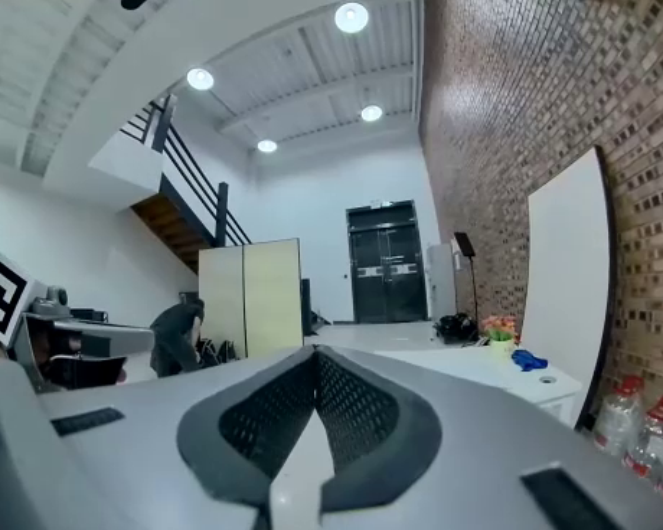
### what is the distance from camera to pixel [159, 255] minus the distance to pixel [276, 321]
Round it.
0.7 m

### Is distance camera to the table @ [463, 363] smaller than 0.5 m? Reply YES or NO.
NO

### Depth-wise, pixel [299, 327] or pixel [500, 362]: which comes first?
pixel [500, 362]

